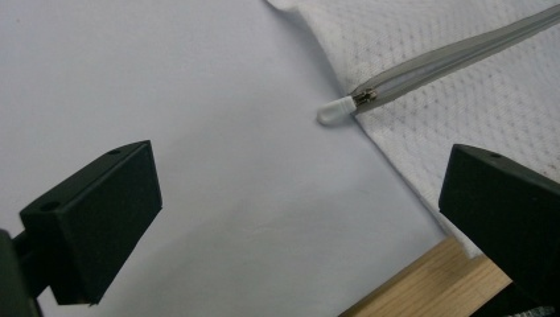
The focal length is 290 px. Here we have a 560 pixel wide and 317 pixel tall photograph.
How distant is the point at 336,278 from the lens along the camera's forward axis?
0.410 ft

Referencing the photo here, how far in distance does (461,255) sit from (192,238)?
12.2 cm

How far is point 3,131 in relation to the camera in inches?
5.81

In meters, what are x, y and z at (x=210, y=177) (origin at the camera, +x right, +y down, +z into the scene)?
(-0.034, 0.009, 0.142)

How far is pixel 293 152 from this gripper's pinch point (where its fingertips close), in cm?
3.8

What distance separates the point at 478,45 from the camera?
17.8 cm

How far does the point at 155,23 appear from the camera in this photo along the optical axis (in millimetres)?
185

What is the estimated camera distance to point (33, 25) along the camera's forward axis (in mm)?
182

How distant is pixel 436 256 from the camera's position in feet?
0.42

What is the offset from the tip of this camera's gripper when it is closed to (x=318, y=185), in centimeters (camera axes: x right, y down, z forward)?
(0.9, 1.1, 3.1)

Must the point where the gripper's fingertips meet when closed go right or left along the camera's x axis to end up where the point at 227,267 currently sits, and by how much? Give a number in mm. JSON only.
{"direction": "left", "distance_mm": 33}

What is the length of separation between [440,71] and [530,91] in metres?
0.05

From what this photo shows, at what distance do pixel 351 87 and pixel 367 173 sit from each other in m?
0.05

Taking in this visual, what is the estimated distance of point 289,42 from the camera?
0.18 m

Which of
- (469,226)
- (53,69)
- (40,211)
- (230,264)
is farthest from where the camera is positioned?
(53,69)

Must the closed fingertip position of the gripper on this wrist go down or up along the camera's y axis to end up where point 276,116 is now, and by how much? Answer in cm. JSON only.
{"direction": "up", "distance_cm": 2.5}

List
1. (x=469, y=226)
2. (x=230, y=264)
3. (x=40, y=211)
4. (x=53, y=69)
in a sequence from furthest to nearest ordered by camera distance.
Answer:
(x=53, y=69), (x=230, y=264), (x=469, y=226), (x=40, y=211)

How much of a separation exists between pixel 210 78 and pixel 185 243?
93mm

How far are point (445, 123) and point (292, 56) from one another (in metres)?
0.10

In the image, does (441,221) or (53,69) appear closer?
(441,221)

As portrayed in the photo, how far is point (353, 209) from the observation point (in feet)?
0.45

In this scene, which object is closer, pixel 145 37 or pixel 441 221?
pixel 441 221

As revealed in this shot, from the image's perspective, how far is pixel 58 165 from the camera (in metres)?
0.14

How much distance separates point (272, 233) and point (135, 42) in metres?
0.14

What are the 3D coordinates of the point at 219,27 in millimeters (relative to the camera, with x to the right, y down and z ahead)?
(-39, -85, 185)

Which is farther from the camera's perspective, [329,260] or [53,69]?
[53,69]

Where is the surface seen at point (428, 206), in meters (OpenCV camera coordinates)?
(0.072, 0.023, 0.139)
